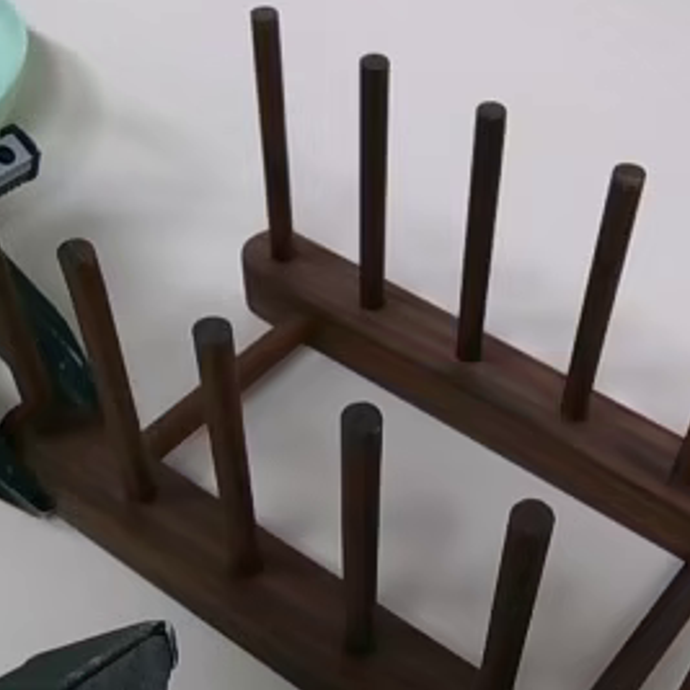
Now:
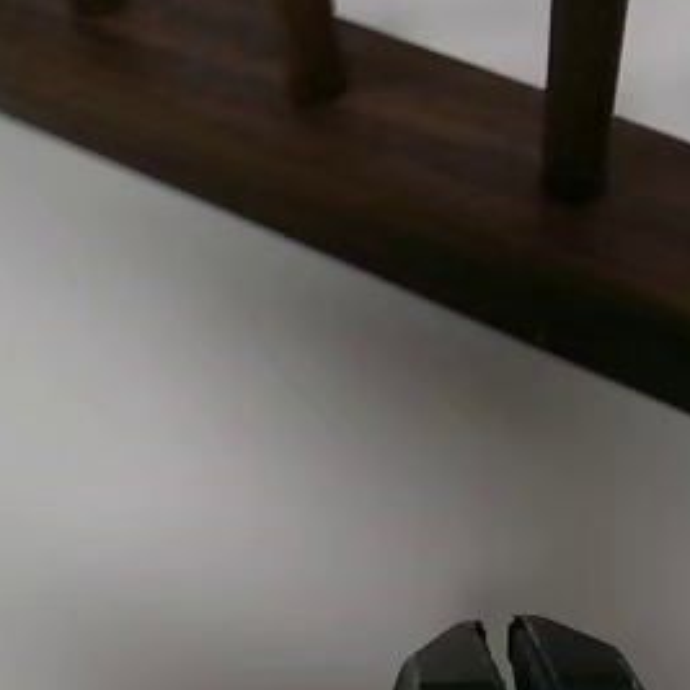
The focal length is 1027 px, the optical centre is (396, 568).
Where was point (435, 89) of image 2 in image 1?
[302, 579]
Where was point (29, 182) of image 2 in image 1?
[79, 574]
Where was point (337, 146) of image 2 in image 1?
[246, 601]
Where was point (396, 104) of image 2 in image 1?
[281, 584]
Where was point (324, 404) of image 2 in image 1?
out of view
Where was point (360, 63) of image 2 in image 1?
[267, 557]
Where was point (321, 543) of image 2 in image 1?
out of view
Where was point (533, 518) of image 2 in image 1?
out of view
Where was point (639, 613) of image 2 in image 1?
out of view
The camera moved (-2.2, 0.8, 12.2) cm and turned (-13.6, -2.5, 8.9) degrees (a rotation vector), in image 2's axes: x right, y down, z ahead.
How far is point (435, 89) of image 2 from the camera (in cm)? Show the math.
Match in image 1: (302, 579)
Lens distortion: small
Without the rotation = (302, 579) rotated by (13.6, 2.5, -8.9) degrees = (329, 344)
Disparity in y = 344 − 89 = 255 px
Pixels from centre = 344 − 568 = -224 px
Depth = (focal length × move down − pixels from centre × move ahead) / disparity = (1027 × 0.8 − (-224) × 12.2) / 255 = (821.6 − (-2732.8)) / 255 = 3554.4 / 255 = 13.9 cm
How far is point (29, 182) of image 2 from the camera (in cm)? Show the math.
Match in image 1: (79, 574)
Lens distortion: small
Without the rotation = (79, 574) rotated by (13.6, 2.5, -8.9) degrees = (107, 375)
Disparity in y = 375 − 182 = 193 px
Pixels from centre = 375 − 568 = -193 px
Depth = (focal length × move down − pixels from centre × move ahead) / disparity = (1027 × 0.8 − (-193) × 12.2) / 193 = (821.6 − (-2354.6)) / 193 = 3176.2 / 193 = 16.5 cm
